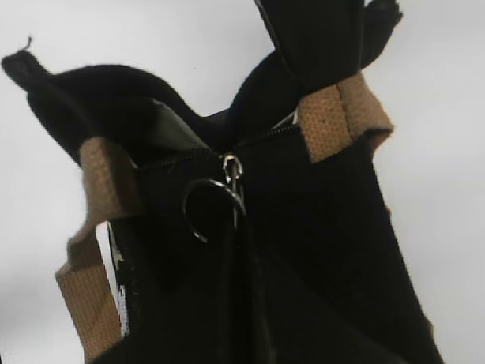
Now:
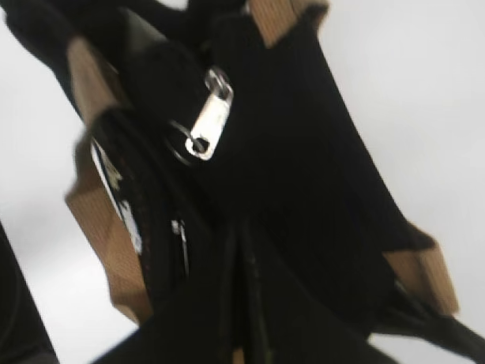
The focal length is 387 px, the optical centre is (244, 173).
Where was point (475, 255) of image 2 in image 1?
out of view
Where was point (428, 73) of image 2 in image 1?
[478, 168]
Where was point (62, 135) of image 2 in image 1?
[75, 206]
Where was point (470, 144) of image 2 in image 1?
out of view
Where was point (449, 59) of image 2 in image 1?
out of view
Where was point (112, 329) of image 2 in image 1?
out of view
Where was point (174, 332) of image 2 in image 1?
on the gripper
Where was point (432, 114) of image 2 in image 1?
[482, 214]
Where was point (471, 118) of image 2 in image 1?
out of view
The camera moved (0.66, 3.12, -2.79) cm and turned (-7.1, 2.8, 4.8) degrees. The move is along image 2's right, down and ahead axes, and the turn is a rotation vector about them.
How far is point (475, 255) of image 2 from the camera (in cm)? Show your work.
Same point in image 1: out of view, so can't triangulate
Depth ≈ 35.3 cm
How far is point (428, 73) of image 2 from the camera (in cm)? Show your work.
Same point in image 1: (478, 168)
Lens distortion: small
Without the rotation = (478, 168) rotated by (7.1, -2.8, -4.8) degrees = (452, 102)
Disparity in y = 102 − 73 = 29 px
Pixels from centre = 102 − 173 = -71 px
Depth = (focal length × move down − pixels from centre × move ahead) ÷ disparity = (387 × 3.12 − (-71) × (-2.79)) ÷ 29 = (1207.44 − 198.09) ÷ 29 = 1009.35 ÷ 29 = 34.8 cm
